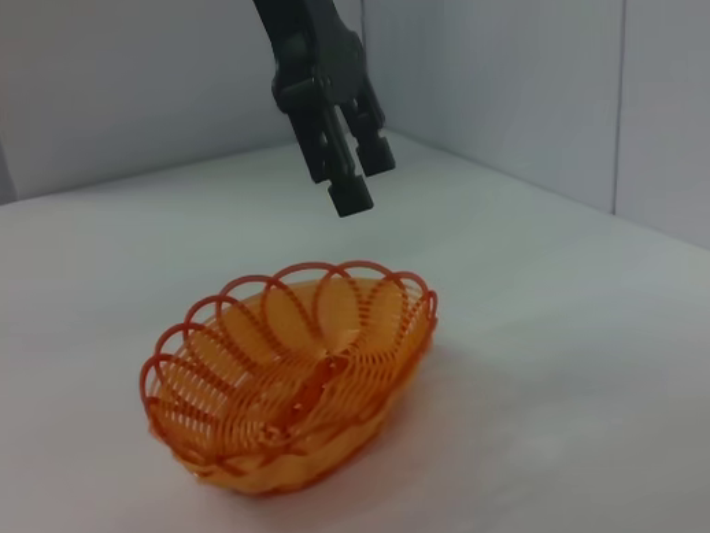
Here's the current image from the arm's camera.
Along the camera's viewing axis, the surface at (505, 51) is 28.2 in out.
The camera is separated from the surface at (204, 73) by 34.4 in.
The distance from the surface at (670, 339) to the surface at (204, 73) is 22.8 in.
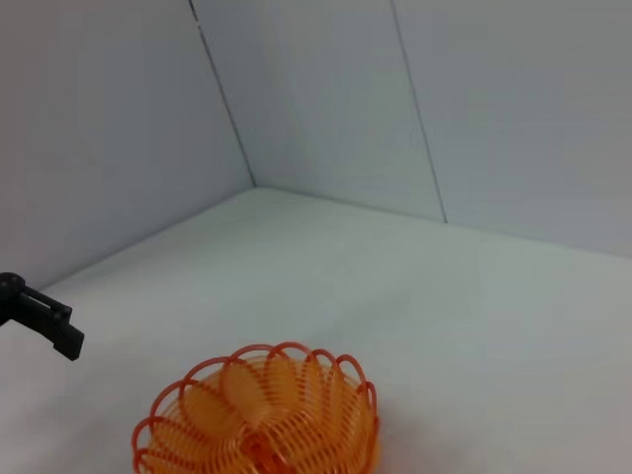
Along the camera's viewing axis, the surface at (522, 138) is 22.5 in out.
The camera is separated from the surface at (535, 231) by 23.9 in.
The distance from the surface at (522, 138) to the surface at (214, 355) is 12.1 in.
